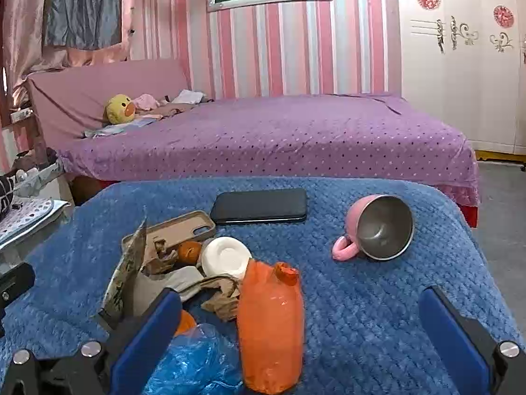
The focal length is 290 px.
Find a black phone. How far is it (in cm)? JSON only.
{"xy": [259, 206], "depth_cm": 45.8}
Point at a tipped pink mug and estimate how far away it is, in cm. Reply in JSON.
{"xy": [375, 231], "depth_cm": 36.0}
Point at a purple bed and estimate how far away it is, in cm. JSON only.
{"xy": [269, 139], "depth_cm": 108.6}
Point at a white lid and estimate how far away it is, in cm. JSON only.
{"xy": [226, 256], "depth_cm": 31.7}
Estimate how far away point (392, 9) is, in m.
2.163
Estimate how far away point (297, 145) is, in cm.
105.8
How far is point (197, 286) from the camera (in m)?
0.285
